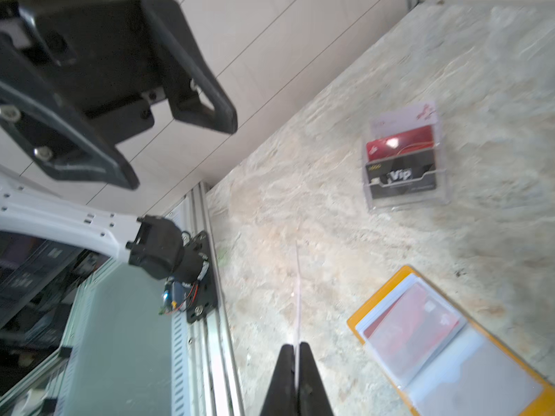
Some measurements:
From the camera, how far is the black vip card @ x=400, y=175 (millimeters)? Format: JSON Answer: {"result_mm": 330}
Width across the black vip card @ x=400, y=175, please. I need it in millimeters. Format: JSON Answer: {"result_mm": 52}
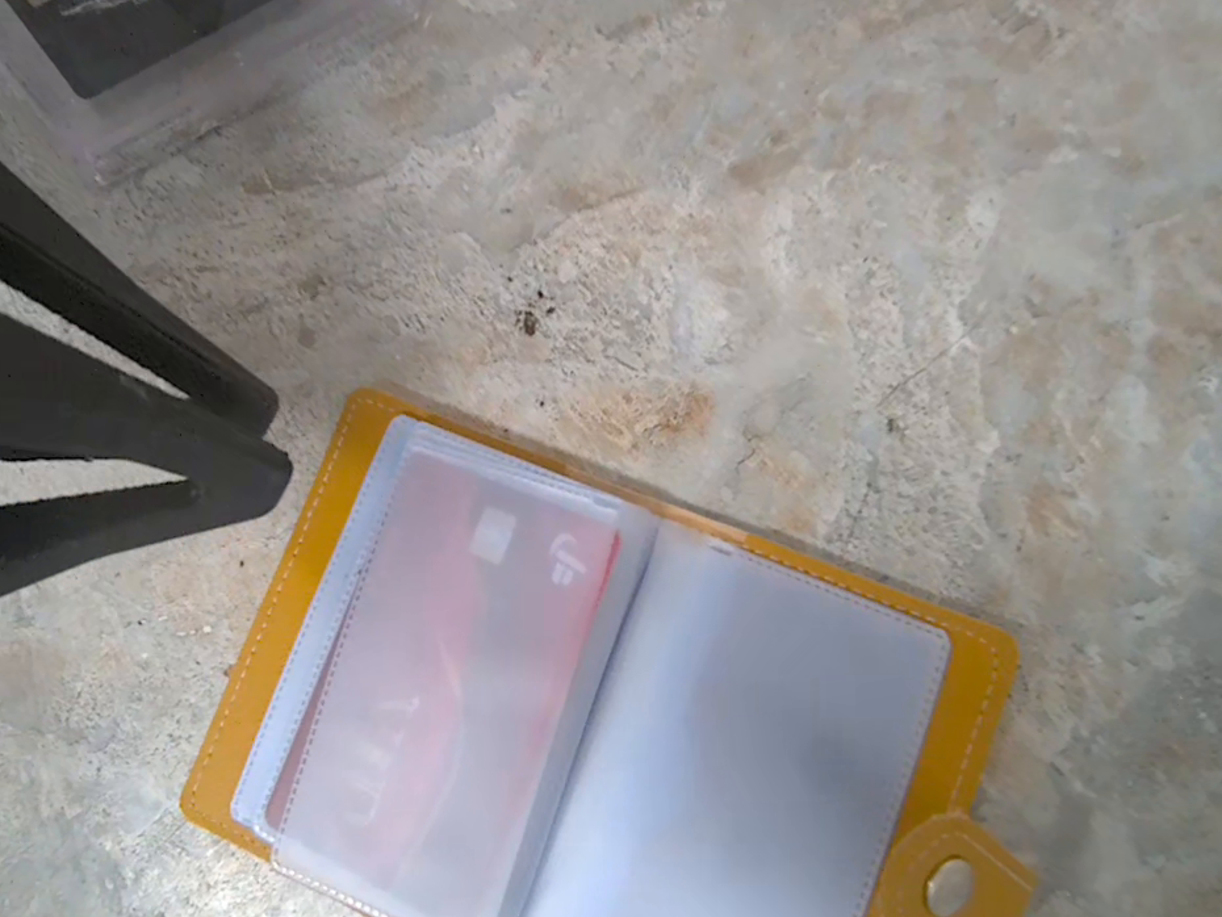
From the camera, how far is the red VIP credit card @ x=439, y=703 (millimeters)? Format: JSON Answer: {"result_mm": 193}
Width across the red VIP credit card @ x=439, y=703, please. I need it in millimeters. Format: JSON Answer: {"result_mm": 54}
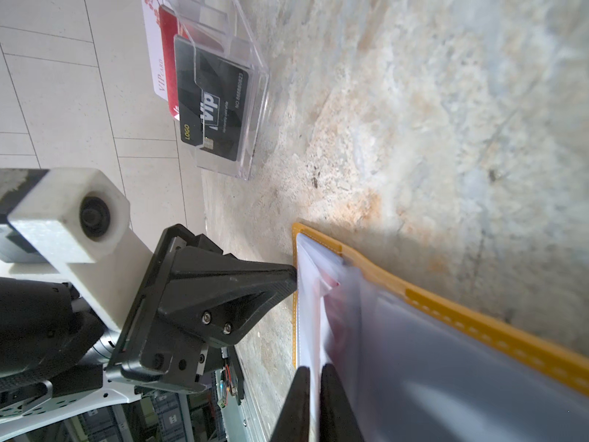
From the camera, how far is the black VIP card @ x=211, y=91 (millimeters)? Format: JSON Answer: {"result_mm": 200}
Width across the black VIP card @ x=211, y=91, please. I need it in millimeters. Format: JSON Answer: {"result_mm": 56}
